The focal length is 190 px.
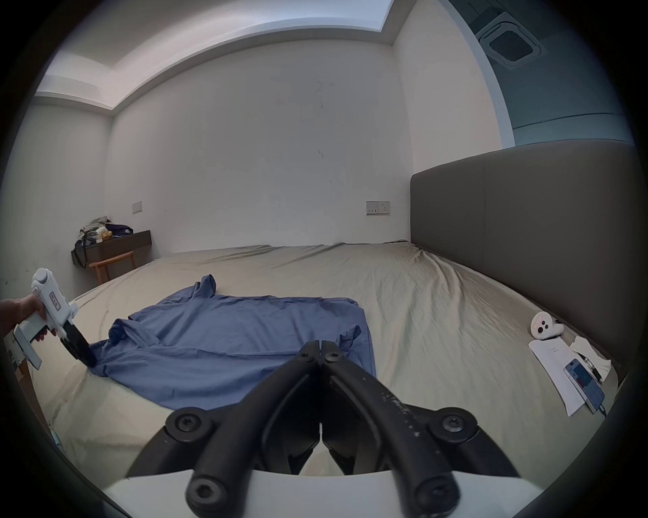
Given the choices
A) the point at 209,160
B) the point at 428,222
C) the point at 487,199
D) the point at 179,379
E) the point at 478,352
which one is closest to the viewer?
the point at 179,379

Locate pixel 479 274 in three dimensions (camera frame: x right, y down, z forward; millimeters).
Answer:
(643, 62, 624)

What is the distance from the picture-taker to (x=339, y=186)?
1275 millimetres

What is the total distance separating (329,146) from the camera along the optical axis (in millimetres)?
1198

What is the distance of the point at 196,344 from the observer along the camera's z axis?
33.3cm

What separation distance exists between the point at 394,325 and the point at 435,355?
0.415ft

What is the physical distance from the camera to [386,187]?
1278 millimetres

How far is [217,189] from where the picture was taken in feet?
4.11

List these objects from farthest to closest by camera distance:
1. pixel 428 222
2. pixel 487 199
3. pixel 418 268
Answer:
pixel 428 222
pixel 418 268
pixel 487 199

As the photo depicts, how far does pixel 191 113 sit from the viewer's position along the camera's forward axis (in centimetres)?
105.0

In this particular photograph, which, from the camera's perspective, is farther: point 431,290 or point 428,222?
point 428,222

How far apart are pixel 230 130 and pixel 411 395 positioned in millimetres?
1724

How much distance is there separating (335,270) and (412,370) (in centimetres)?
56.4

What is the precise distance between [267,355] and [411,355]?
0.27 metres

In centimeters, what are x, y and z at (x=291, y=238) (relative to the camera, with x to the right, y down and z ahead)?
(-23.5, -15.0, 136.7)

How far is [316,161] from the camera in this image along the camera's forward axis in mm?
1226

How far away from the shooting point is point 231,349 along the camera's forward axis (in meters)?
0.33

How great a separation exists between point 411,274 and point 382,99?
1.35 m

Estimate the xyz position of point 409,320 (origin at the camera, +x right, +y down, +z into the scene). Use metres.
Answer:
(0.204, 0.145, 0.416)

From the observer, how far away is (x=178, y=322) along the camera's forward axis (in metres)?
0.40

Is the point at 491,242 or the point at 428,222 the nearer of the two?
the point at 491,242

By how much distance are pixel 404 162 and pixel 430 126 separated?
1.158ft

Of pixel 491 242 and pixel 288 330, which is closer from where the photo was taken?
pixel 288 330
